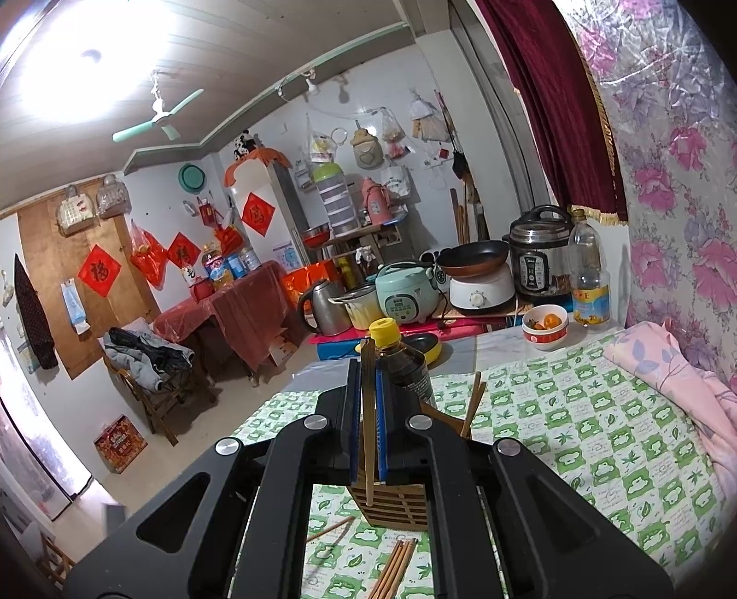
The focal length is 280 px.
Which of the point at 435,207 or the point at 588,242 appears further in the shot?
the point at 435,207

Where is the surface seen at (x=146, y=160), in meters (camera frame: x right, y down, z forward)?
(-2.156, -1.307, 1.867)

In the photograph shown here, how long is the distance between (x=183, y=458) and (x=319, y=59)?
3.030 m

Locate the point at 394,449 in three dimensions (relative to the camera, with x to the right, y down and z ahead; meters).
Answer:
(0.007, 0.043, 0.071)

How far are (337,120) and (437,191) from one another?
3.700ft

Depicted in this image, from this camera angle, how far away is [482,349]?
689mm

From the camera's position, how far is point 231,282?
6.060 feet

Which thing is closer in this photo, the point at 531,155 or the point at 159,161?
the point at 531,155

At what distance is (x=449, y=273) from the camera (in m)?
0.860

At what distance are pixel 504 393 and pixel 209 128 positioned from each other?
3054 mm

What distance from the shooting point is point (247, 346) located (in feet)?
5.942

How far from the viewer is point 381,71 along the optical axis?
6.260 ft

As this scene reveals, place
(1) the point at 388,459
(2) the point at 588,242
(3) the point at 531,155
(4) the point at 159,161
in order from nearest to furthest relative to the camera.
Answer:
(1) the point at 388,459, (2) the point at 588,242, (3) the point at 531,155, (4) the point at 159,161

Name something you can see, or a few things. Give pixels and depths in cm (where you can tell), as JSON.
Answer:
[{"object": "slatted holder", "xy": [396, 507], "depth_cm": 26.6}, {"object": "chopstick", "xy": [367, 415]}]

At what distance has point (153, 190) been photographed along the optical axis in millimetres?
2087

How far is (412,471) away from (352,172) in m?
2.590

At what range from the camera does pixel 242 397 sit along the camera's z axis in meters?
1.846

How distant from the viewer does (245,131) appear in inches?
89.65
